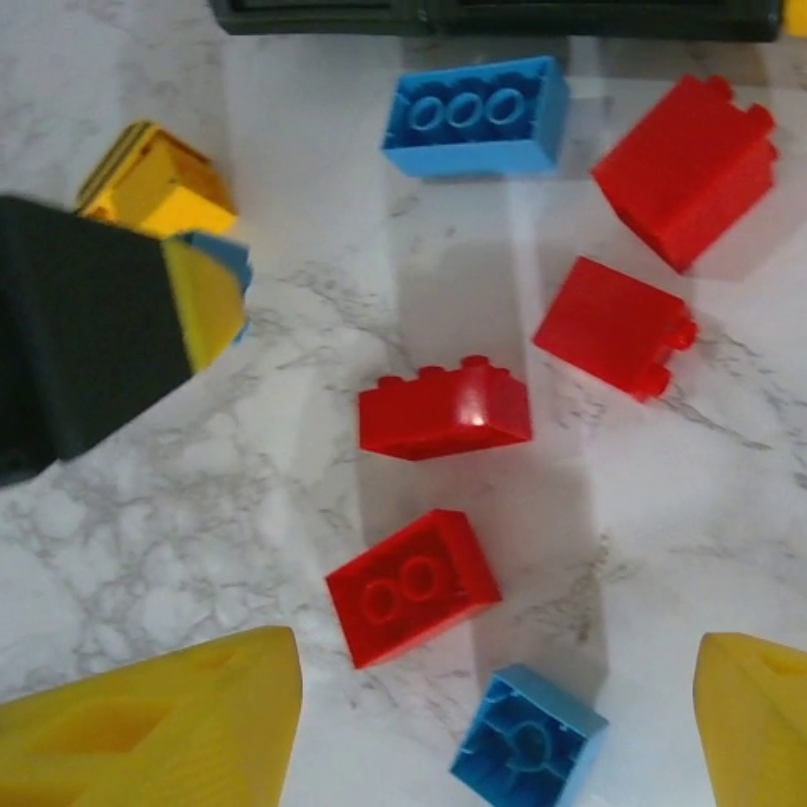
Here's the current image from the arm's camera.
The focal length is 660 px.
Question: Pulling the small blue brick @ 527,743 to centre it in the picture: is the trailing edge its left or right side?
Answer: Right

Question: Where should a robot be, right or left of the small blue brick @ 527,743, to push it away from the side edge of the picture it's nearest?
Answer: Right

